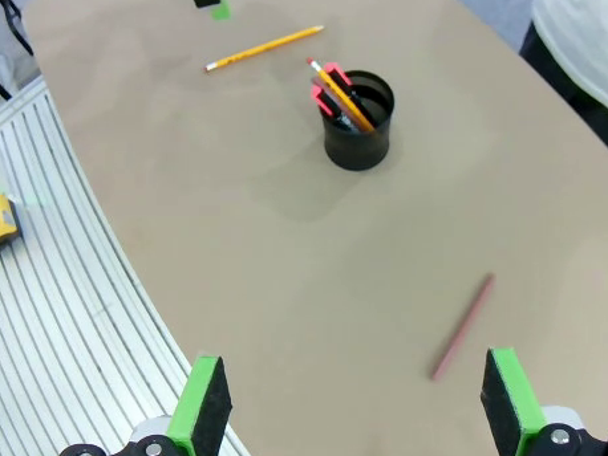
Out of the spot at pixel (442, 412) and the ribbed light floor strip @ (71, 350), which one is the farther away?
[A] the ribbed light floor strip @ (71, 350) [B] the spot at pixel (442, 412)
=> [A] the ribbed light floor strip @ (71, 350)
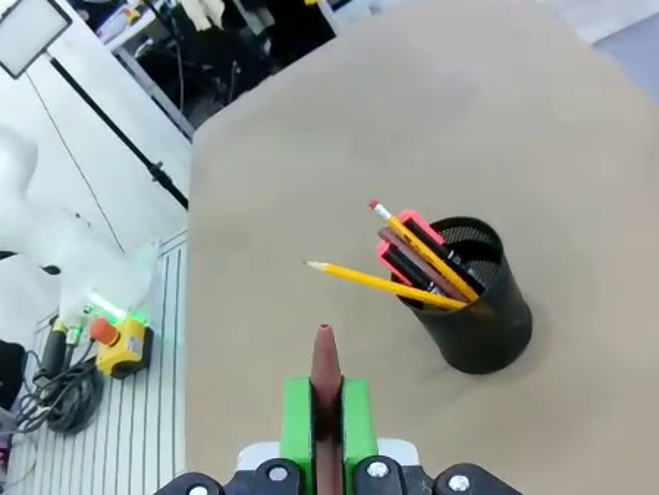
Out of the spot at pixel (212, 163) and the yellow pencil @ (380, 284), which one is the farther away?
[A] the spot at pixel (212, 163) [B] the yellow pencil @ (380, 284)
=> [A] the spot at pixel (212, 163)
